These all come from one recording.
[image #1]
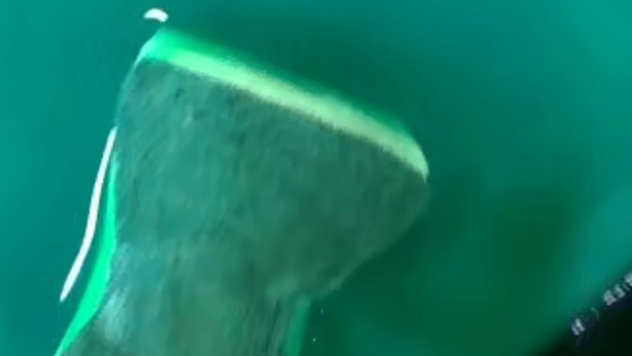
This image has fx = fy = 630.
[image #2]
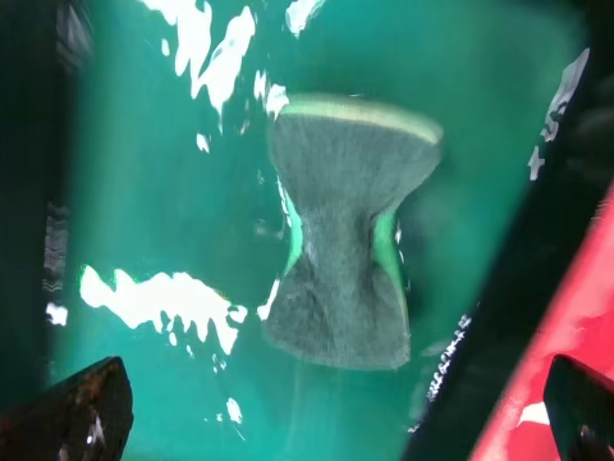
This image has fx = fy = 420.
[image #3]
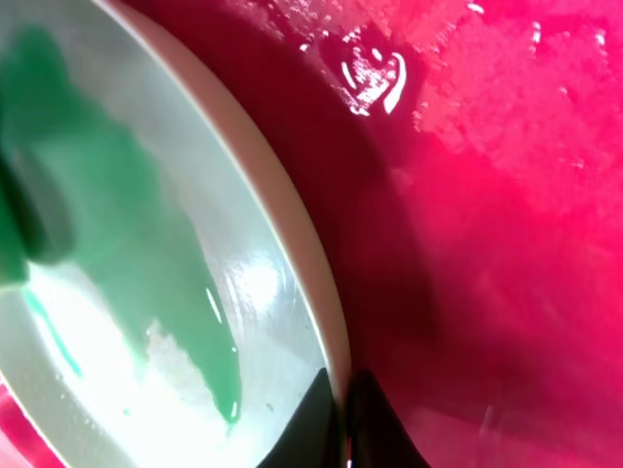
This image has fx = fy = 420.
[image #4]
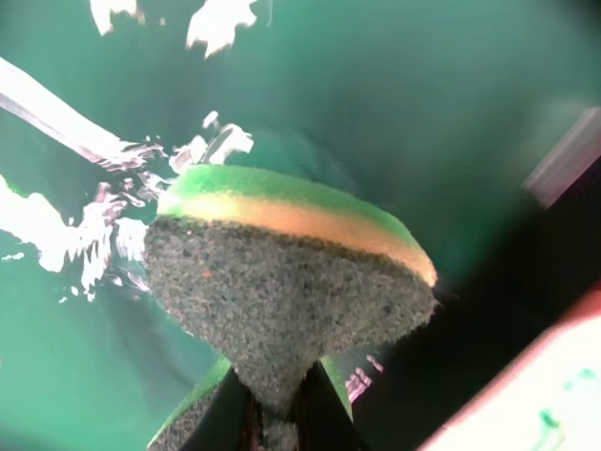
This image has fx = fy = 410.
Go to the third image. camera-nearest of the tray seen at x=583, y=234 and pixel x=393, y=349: the tray seen at x=583, y=234
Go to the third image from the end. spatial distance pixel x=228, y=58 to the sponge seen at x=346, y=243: 7.8cm
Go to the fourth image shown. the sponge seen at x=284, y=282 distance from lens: 6.8cm
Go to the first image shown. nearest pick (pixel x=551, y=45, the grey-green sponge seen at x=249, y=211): the grey-green sponge seen at x=249, y=211
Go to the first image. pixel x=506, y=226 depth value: 14.8cm
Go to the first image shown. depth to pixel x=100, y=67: 12.8cm
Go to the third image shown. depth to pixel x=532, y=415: 8.0cm
